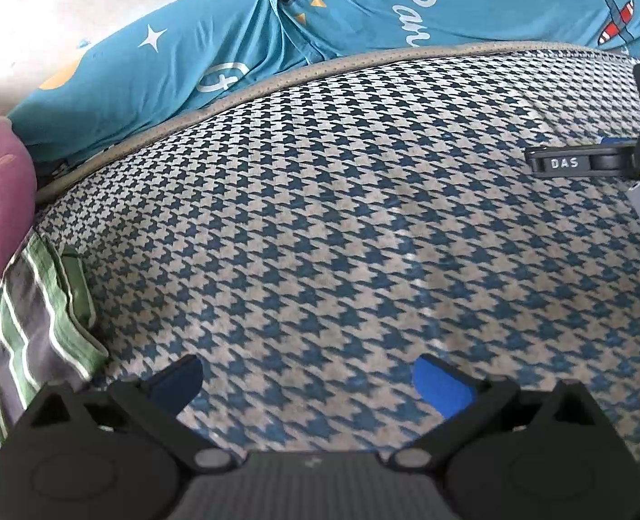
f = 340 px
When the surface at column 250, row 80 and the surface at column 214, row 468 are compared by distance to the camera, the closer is the surface at column 214, row 468.
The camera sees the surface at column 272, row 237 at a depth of 0.301 metres.
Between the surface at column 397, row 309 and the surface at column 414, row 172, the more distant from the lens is the surface at column 414, row 172.
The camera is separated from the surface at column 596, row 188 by 0.252 metres.
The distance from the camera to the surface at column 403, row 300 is 0.240 metres.
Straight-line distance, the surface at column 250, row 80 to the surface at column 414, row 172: 0.330 metres.
